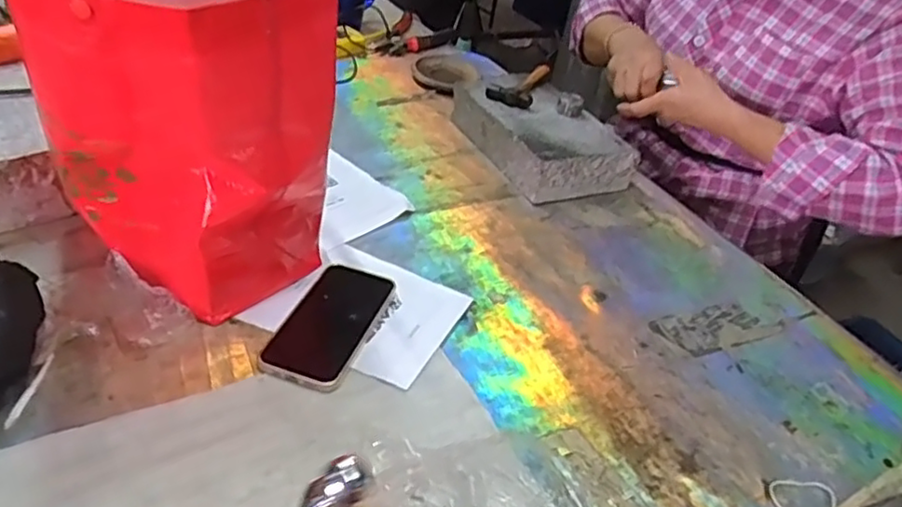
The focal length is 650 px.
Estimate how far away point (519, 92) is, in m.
0.94
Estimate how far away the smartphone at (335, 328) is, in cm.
59.6
